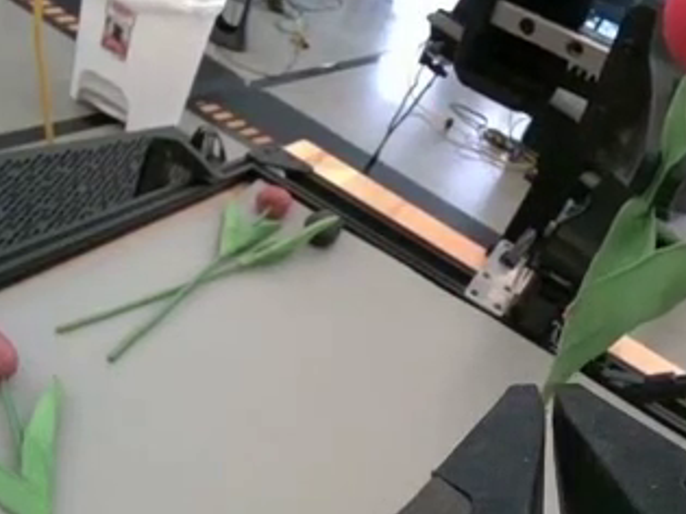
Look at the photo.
Q1. What distance separates the spot at pixel <27, 51> from the camera? (Unit: centimetres) Answer in a sentence.
A1. The estimated depth of the spot at pixel <27, 51> from the camera is 284.1 centimetres.

Q2. What depth would a depth sensor at the camera report for the spot at pixel <22, 469>? (Unit: centimetres) Answer in a sentence.
A2. The z-distance from the camera to the spot at pixel <22, 469> is 44.6 centimetres.

Q3. Work out how far the spot at pixel <571, 184> is from the camera's viewpoint. (Unit: centimetres) Answer in a sentence.
A3. The spot at pixel <571, 184> sits 110.0 centimetres from the camera.

Q4. Can you measure the spot at pixel <27, 51> to the spot at pixel <109, 3>? (Unit: centimetres) Answer in a sentence.
A4. Measured in 3D, the distance from the spot at pixel <27, 51> to the spot at pixel <109, 3> is 61.4 centimetres.

Q5. How much deeper does the spot at pixel <109, 3> sit in the image than the spot at pixel <351, 436>? (Unit: centimetres) Answer in a sentence.
A5. Measured from the camera, the spot at pixel <109, 3> sits behind the spot at pixel <351, 436> by 182.7 centimetres.

Q6. Which is the more distant of the spot at pixel <645, 168> and the spot at pixel <186, 114>? Answer in a sentence.
A6. Between the spot at pixel <645, 168> and the spot at pixel <186, 114>, the greater distance from the camera belongs to the spot at pixel <186, 114>.

